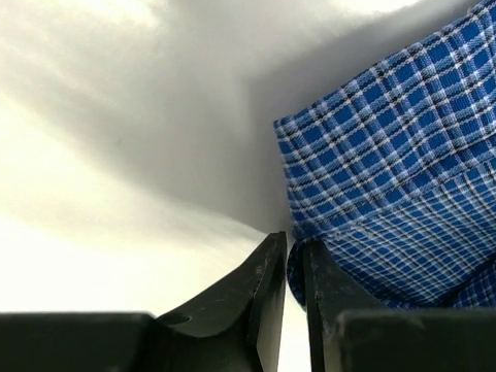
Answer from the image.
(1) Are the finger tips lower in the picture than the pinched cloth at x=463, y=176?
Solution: yes
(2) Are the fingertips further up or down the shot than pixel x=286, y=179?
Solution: down
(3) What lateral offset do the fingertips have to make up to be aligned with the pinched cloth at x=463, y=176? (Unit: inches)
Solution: 2 in to the right
